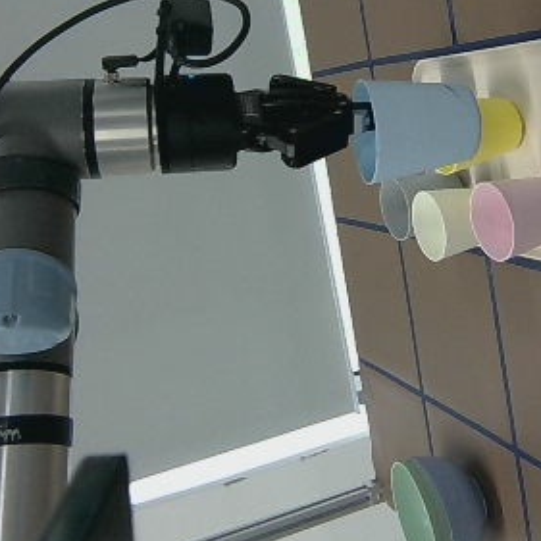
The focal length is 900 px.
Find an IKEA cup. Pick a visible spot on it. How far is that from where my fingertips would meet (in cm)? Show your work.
Where the fingertips would meet: pixel (399, 470), depth ≈ 16.0 cm
IKEA cup: pixel (524, 214), depth ≈ 81.5 cm
Forward = object depth − fingertip depth = 81.5 − 16.0 = 65.5 cm
Right of the fingertips ≈ 16.2 cm
Down from the fingertips ≈ 0.3 cm
Total distance = √(forward² + right² + down²) = √(65.5² + 16.2² + 0.3²) = 67.5 cm
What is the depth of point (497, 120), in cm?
89.9
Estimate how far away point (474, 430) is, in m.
1.149
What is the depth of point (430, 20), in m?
1.051
